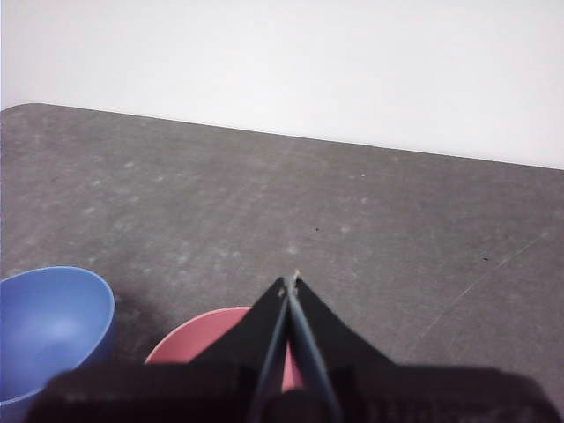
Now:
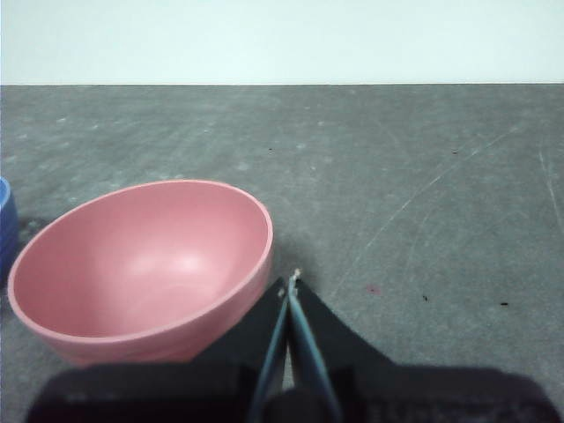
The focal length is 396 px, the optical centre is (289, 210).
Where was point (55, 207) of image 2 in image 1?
[133, 279]
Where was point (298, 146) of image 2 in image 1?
[342, 229]
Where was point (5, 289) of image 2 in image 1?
hidden
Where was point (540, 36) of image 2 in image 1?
out of view
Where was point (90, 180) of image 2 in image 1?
[160, 248]
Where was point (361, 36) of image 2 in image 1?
[410, 108]
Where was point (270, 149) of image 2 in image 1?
[317, 229]
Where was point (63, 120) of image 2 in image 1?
[131, 165]
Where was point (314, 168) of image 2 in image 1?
[356, 260]
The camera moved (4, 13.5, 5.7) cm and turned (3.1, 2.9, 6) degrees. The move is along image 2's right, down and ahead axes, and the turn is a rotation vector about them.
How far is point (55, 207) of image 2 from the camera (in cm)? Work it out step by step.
Match in image 1: (133, 279)
Lens distortion: small
With the camera's turn undone = (133, 279) rotated by (-3.1, -2.9, -6) degrees = (117, 321)
Parallax in y = 321 - 207 = 114 px
Pixels from centre = 321 - 210 = 111 px
Depth = (focal length × move down - pixels from centre × move ahead) / parallax = (396 × 13.5 - 111 × 5.7) / 114 = (5346 - 632.7) / 114 = 4713.3 / 114 = 41.3 cm
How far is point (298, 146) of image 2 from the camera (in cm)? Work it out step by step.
Match in image 1: (342, 229)
Lens distortion: small
With the camera's turn undone = (342, 229) rotated by (-3.1, -2.9, -6) degrees = (325, 246)
Parallax in y = 246 - 146 = 100 px
Pixels from centre = 246 - 210 = 36 px
Depth = (focal length × move down - pixels from centre × move ahead) / parallax = (396 × 13.5 - 36 × 5.7) / 100 = (5346 - 205.2) / 100 = 5140.8 / 100 = 51.4 cm
